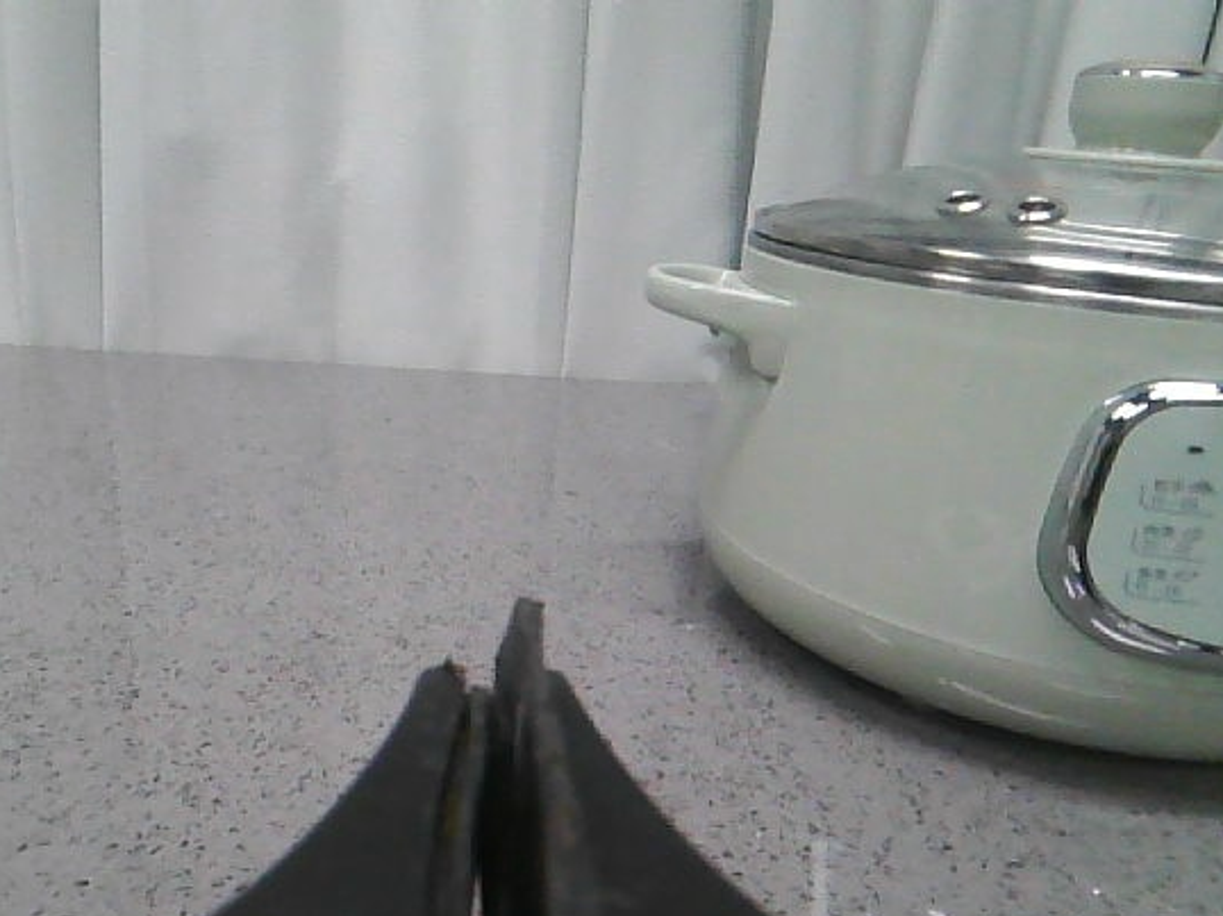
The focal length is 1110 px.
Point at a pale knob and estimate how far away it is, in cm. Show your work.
Position in the image: (1151, 103)
Endpoints: (1147, 152), (1151, 61)
Span in pixels = √((1151 - 1147)² + (152 - 61)²) = 91 px
True span ≈ 2.7 cm
Depth = focal length × true span / span in pixels = 1110 × 2.7 / 91 = 32.9 cm
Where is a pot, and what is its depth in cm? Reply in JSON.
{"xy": [958, 501], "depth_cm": 30.6}
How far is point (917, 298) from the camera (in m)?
0.306
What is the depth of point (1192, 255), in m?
0.272
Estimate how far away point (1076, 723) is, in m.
0.309
